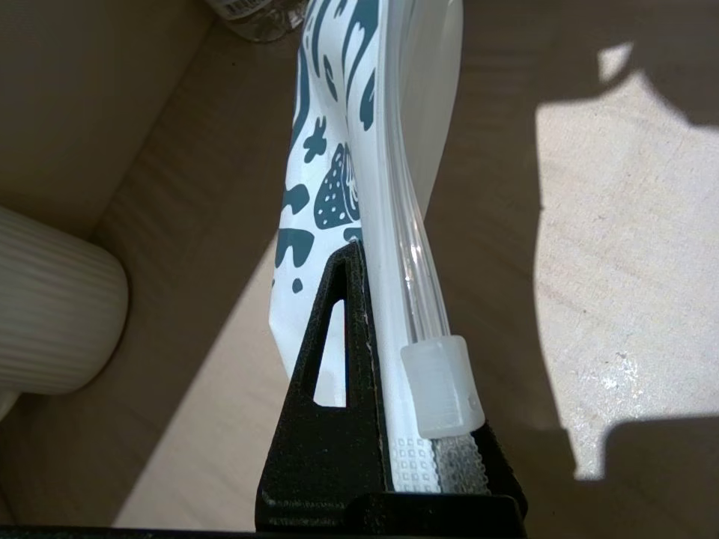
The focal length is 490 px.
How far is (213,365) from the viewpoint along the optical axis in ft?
0.742

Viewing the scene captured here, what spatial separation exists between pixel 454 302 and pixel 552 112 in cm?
8.0

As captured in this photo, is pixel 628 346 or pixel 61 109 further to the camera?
pixel 61 109

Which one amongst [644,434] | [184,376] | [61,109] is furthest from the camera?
[61,109]

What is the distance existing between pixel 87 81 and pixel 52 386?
0.177 meters

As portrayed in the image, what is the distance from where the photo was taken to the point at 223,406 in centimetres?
21.6

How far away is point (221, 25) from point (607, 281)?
28.1 cm

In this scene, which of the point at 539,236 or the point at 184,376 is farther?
the point at 184,376

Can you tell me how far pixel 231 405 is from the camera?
0.701 feet

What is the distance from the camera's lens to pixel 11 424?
289 millimetres

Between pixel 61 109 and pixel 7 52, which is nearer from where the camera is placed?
pixel 7 52

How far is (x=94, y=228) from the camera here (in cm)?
31.3

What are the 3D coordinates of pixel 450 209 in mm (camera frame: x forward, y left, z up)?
(194, -35, 23)

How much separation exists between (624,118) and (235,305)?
0.175 meters

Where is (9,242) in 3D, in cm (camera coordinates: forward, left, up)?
(21.5, 16.3, 1.2)

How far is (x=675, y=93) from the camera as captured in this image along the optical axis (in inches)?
6.69

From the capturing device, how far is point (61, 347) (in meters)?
0.235

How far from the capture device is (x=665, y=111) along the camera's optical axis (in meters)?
0.170

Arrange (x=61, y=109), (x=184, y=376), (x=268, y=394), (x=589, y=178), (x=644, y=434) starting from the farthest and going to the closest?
(x=61, y=109), (x=184, y=376), (x=268, y=394), (x=589, y=178), (x=644, y=434)

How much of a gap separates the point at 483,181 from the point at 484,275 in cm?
3.8

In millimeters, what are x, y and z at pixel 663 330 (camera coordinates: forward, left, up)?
(150, -90, -18)

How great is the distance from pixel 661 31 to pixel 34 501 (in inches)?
14.40

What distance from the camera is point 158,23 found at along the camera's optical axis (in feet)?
0.966
